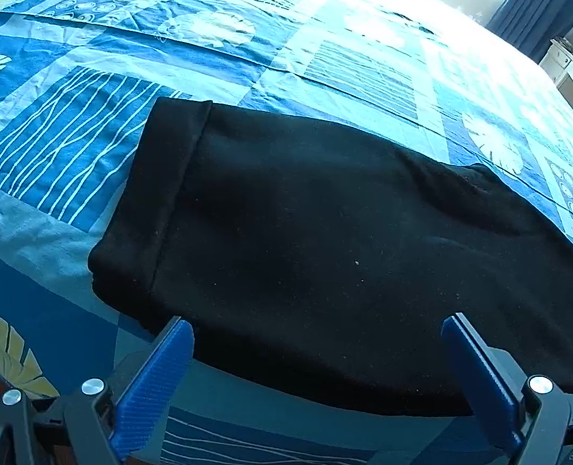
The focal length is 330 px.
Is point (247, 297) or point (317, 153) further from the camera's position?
point (317, 153)

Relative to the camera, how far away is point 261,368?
0.492 ft

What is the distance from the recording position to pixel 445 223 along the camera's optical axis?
0.234 metres

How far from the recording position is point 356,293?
172 millimetres

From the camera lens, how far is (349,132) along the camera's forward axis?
9.53 inches

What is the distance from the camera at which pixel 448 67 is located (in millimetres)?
532

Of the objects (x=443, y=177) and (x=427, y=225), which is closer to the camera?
(x=427, y=225)

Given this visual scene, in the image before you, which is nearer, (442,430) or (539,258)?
(442,430)

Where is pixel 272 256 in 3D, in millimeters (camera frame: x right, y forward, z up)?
(-7, 171, -13)

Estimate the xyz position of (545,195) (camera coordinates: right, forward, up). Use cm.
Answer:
(37.4, 36.5, 5.4)

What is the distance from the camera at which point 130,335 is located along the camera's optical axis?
0.164 metres

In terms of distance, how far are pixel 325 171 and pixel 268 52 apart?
8.99 inches

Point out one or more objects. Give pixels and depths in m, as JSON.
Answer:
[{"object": "blue patterned bed", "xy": [266, 18], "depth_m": 0.418}]

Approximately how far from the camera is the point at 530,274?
0.234 metres

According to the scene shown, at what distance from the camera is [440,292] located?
0.619 ft

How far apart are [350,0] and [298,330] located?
75.9 centimetres

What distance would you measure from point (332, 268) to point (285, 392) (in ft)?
0.235

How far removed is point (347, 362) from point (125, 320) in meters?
0.122
